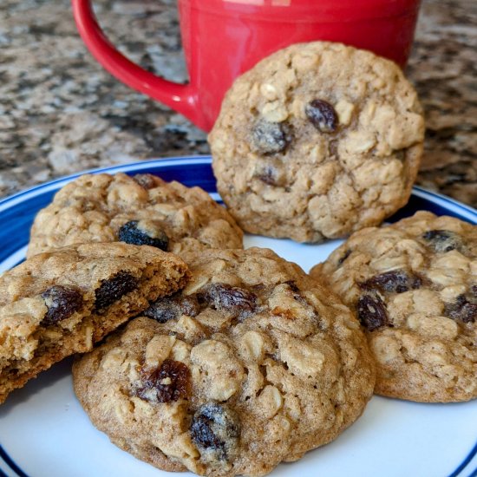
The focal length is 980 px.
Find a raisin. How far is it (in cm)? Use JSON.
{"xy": [393, 282], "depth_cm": 26.7}
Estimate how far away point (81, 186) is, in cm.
29.7
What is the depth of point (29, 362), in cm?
23.8
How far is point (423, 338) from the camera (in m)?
0.255
